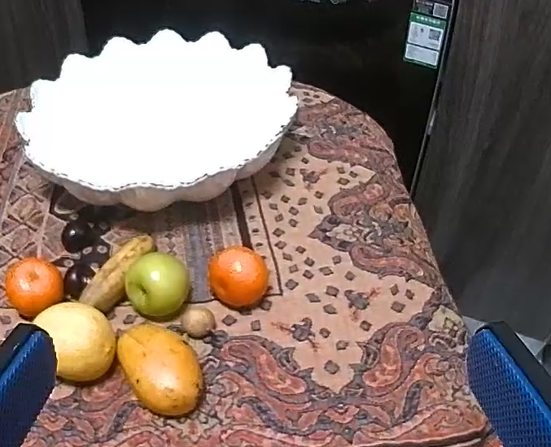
Estimate the camera's range to the mango at pixel 161,369.
[A] 31cm
[B] 15cm
A
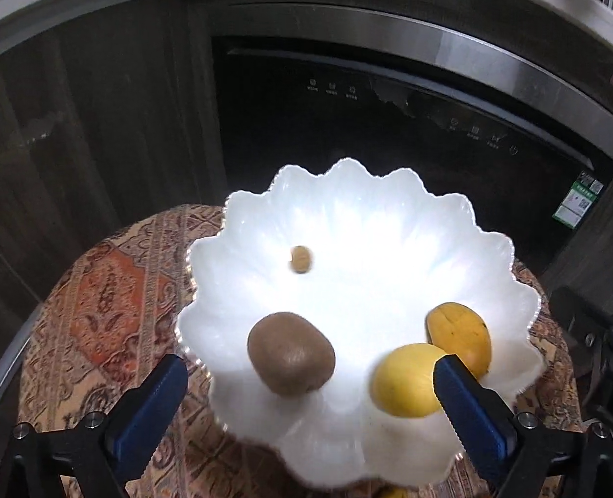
Estimate the camera's range to the dark appliance door at pixel 363,133.
[A] 39cm
[B] 174cm
[C] 367cm
[D] 82cm
A
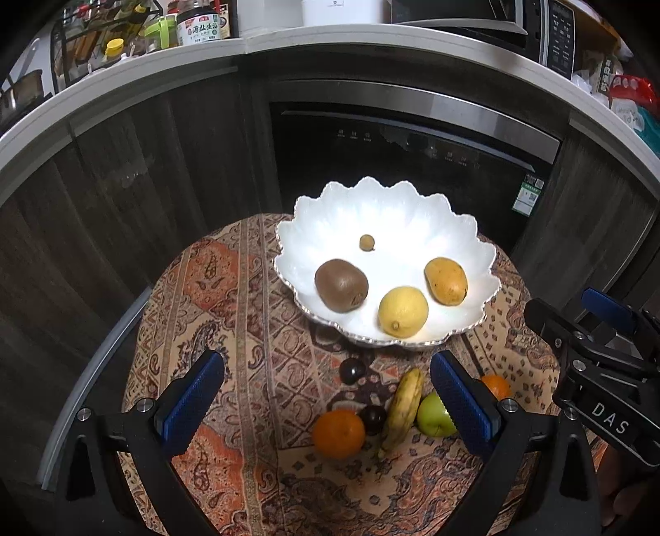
Estimate the camera's range to the green apple at pixel 433,414.
[A] 14cm
[B] 10cm
[C] 28cm
[D] 19cm
D
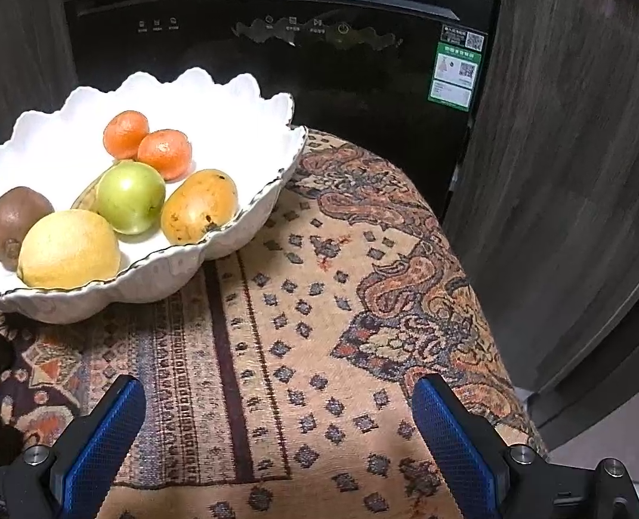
Estimate the camera's range to the patterned cloth at pixel 332,341.
[A] 39cm
[B] 28cm
[C] 19cm
[D] 14cm
C
